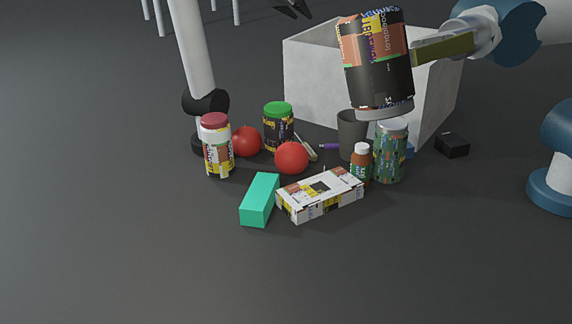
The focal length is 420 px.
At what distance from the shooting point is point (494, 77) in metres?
1.454

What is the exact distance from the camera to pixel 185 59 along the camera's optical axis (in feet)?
3.078

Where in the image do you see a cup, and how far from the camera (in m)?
(350, 132), 0.972 m

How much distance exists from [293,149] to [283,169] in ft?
0.168

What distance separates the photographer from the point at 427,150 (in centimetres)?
105.8

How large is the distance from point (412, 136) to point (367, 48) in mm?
554

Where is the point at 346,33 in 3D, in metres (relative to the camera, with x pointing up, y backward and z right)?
(0.163, -0.537, 0.076)

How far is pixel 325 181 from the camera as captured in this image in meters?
0.892

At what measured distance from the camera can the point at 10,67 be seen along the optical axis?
5.546 feet

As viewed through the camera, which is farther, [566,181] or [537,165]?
[537,165]

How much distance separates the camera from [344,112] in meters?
1.017

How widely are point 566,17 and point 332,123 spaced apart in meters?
0.595

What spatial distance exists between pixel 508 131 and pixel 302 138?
54.9 centimetres

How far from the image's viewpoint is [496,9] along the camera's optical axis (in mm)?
684

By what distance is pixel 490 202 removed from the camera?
34.36 inches

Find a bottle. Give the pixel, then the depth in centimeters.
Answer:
(361, 163), 90.0 centimeters

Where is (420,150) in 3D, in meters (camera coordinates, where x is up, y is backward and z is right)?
(0.029, -1.059, 0.335)

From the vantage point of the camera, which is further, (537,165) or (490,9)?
(537,165)

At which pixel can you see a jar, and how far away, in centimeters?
(277, 125), 100.0 centimeters

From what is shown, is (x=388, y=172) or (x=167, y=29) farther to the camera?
(x=167, y=29)
